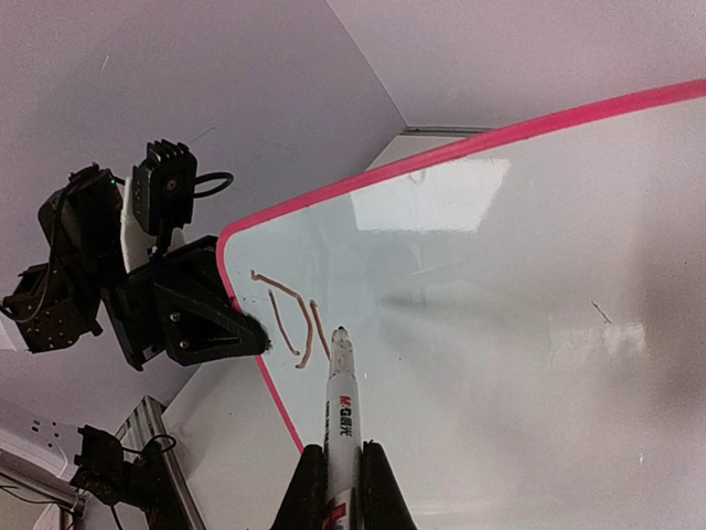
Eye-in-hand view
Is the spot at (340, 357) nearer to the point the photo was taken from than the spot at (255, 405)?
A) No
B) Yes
B

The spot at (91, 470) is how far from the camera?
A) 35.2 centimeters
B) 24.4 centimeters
A

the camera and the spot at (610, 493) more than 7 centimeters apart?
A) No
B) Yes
B

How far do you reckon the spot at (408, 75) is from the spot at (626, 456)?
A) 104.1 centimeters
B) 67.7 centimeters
B

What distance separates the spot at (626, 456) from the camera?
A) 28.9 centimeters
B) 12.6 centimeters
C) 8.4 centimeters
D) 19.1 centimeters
B

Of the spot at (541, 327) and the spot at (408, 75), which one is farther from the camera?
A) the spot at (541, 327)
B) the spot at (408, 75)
B

